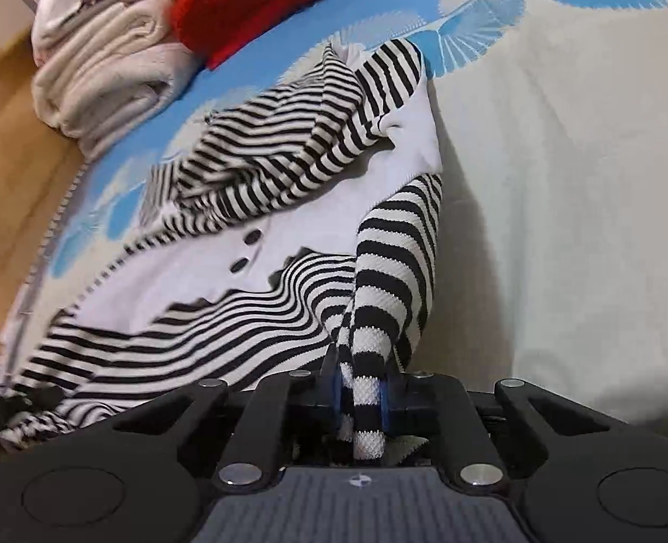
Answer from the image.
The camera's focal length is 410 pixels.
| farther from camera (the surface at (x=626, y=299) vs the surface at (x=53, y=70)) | the surface at (x=53, y=70) |
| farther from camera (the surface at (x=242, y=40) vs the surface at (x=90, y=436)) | the surface at (x=242, y=40) |
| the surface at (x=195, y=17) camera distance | 83.9 centimetres |
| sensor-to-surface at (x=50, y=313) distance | 73.0 centimetres |
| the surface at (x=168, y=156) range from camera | 75.2 centimetres |
